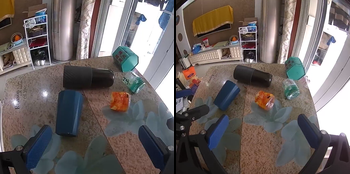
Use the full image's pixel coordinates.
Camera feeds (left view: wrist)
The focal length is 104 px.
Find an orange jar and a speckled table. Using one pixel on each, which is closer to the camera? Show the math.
Orange jar: pixel (119, 101), depth ≈ 30.2 cm
Speckled table: pixel (102, 152), depth ≈ 25.7 cm
Compare the depths: 25.7 < 30.2
Closer: speckled table
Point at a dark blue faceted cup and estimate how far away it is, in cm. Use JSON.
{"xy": [68, 113], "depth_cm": 25.0}
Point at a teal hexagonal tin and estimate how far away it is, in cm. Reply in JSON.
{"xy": [124, 59], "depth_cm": 41.9}
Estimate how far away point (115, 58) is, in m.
0.458
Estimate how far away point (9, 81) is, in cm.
33.9
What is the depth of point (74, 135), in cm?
24.3
